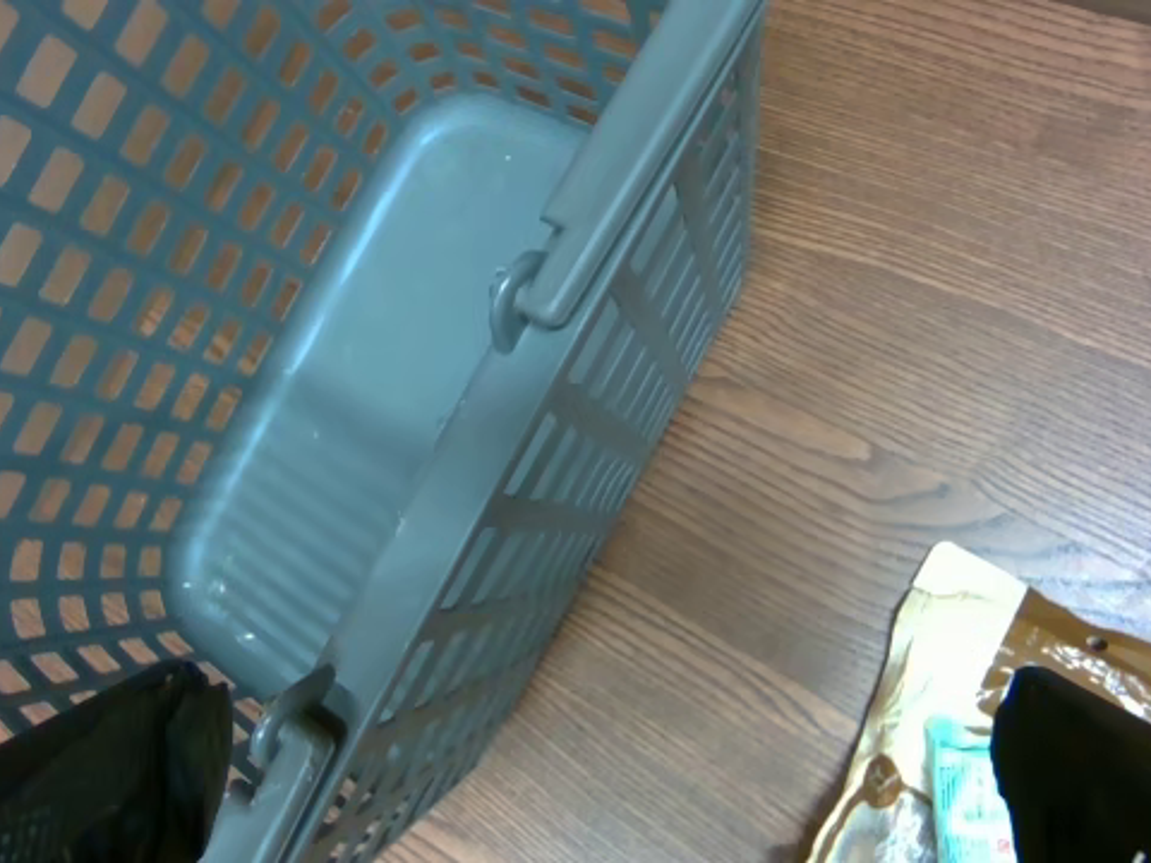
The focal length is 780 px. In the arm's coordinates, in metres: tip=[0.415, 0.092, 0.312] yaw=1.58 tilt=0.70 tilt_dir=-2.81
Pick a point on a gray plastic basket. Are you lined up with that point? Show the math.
Gray plastic basket: at (286, 260)
Going straight down, the gripper lands at: (749, 622)
Gap right in the picture ≈ -0.245 m
Gap up in the picture ≈ 0.196 m
Picture right, in the arm's axes = (cos(yaw), sin(yaw)) = (cos(1.58), sin(1.58)) = (-0.009, 1.000)
Picture up, in the arm's axes = (-sin(yaw), cos(yaw)) = (-1.000, -0.009)
Move = gap right × picture right + gap up × picture up = -0.245 × (-0.009, 1.000) + 0.196 × (-1.000, -0.009) = (-0.194, -0.247) m
Goal = tip + move = (0.415, 0.092) + (-0.194, -0.247) = (0.221, -0.155) m
Length of the move = √((-0.194)² + (-0.247)²) = 0.314 m
Lined up (within 0.02 m)? 0.314 ≥ 0.02, so no
